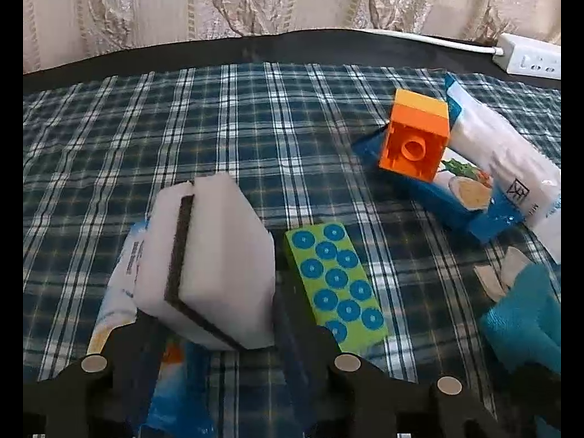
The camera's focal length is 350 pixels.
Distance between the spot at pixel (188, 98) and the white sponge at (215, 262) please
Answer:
Approximately 8.0 in
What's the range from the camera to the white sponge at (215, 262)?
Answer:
Approximately 3.6 in
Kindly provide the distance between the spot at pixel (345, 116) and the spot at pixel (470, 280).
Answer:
Approximately 5.7 in
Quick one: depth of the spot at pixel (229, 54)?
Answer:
Approximately 12.1 in
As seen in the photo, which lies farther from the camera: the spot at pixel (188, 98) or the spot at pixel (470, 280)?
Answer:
The spot at pixel (188, 98)
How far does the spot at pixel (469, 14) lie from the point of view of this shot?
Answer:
Approximately 13.3 in
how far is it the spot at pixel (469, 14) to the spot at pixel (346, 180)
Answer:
Approximately 12.8 in
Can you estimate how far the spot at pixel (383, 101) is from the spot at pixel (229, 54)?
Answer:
Approximately 6.1 in
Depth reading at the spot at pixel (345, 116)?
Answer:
Approximately 9.8 in
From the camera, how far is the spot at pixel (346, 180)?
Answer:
Approximately 8.1 in
